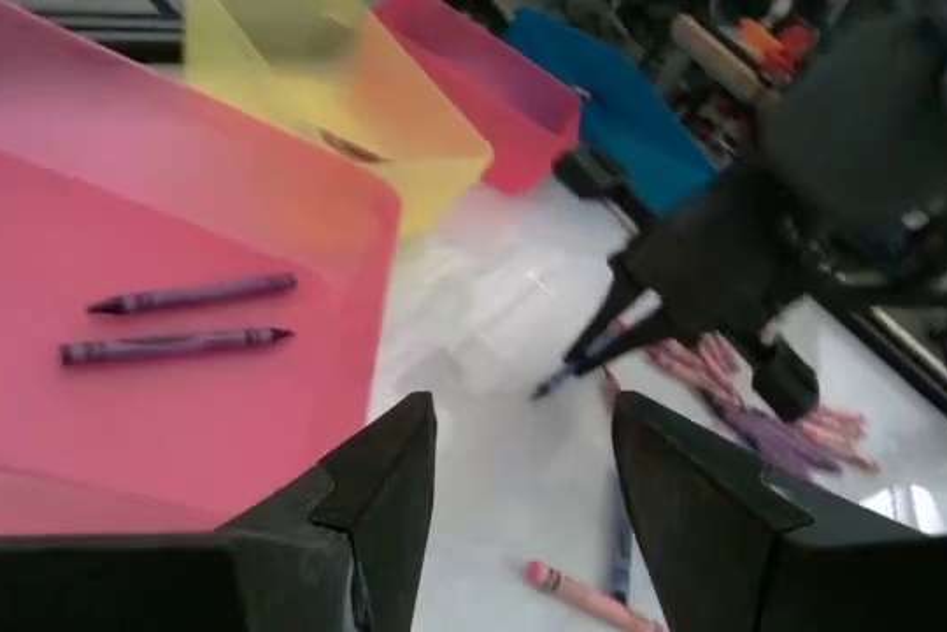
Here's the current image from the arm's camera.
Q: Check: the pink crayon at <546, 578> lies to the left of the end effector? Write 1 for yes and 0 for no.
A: 0
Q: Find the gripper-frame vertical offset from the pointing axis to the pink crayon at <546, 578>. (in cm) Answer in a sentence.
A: The gripper's vertical error to the pink crayon at <546, 578>, expressed in its own frame, is 14.9 cm down.
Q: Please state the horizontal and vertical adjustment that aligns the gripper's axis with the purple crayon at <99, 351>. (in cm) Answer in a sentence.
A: It's 15.8 cm to the left and 3.2 cm down.
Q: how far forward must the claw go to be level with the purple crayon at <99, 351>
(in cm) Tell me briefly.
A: About 10.7 cm.
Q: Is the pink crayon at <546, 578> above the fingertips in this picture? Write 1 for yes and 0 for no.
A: 0.
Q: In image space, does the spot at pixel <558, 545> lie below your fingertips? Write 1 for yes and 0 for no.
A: 1.
